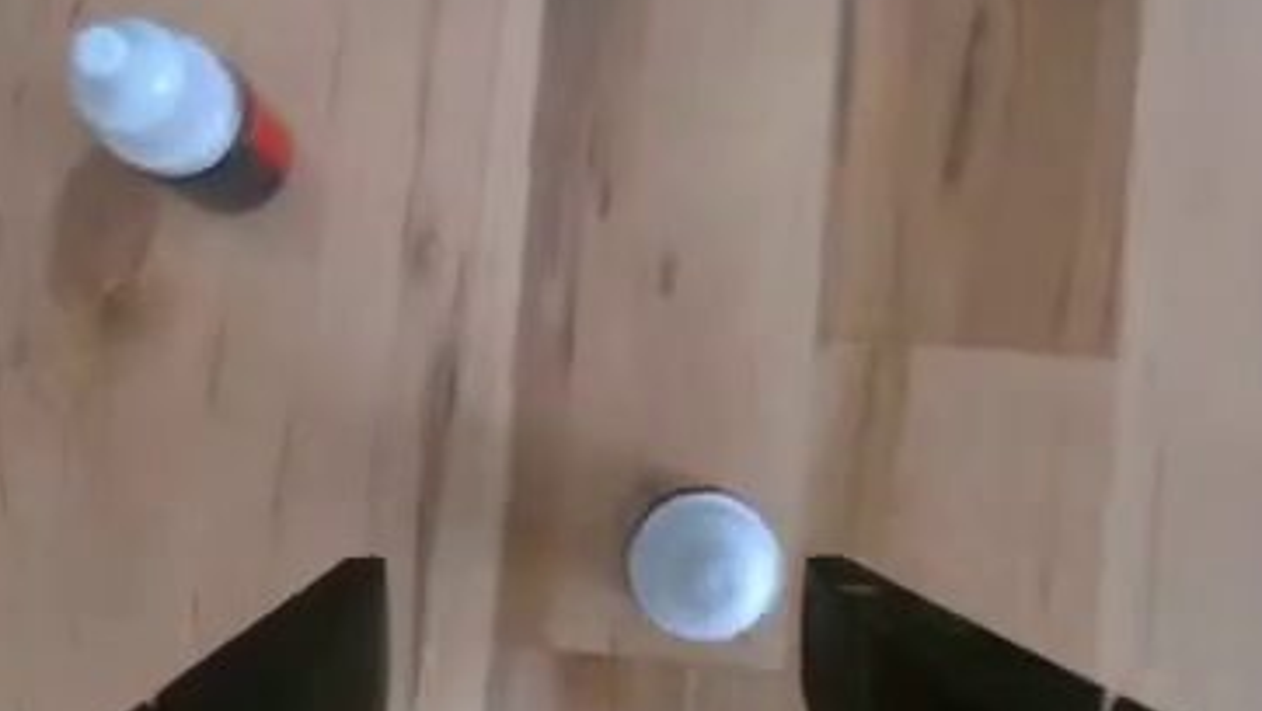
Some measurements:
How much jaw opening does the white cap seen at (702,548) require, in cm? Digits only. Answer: 1.9
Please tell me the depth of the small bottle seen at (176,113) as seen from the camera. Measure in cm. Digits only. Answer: 13.8
